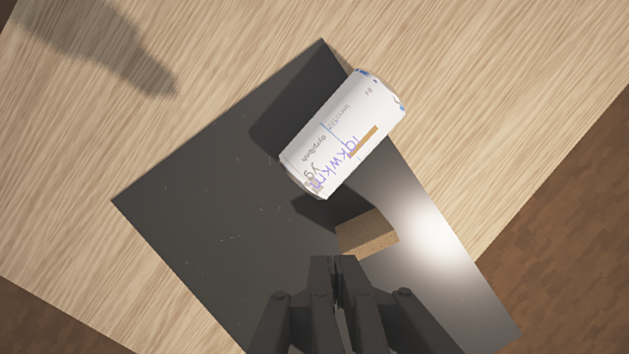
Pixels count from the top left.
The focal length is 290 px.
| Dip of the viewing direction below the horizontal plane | 80° |
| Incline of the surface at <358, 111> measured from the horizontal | 11° |
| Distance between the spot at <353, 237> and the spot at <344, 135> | 10.4 cm |
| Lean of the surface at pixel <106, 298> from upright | 90° |
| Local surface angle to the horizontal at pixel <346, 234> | 90° |
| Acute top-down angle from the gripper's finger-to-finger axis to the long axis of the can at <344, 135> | 46° |
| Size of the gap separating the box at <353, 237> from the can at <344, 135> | 4.4 cm |
